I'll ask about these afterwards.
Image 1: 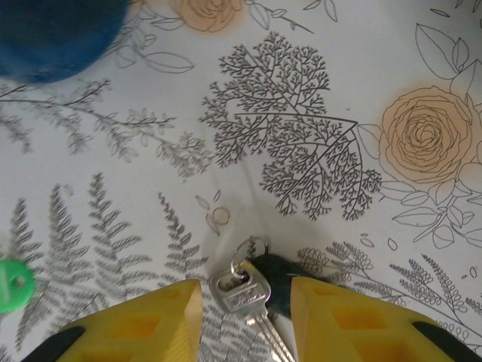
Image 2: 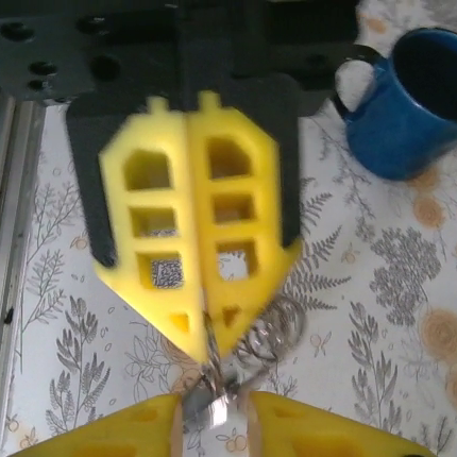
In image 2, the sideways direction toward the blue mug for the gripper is right.
